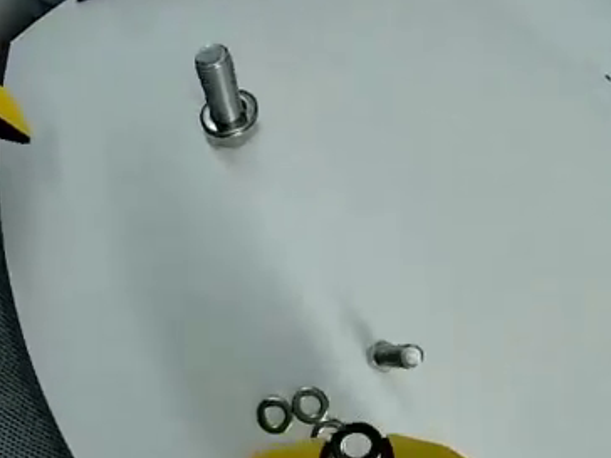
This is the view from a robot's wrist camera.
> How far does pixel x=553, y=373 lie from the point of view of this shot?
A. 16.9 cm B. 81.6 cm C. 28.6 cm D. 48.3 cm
A
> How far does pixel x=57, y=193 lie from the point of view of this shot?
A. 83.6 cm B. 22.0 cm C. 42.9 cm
B
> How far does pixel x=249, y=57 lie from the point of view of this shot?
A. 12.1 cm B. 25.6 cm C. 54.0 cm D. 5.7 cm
B
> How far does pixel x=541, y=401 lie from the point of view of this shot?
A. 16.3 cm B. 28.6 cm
A
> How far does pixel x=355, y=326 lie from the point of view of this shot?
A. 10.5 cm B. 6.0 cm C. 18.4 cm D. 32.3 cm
C
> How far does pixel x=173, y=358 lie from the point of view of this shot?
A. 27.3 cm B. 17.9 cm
B
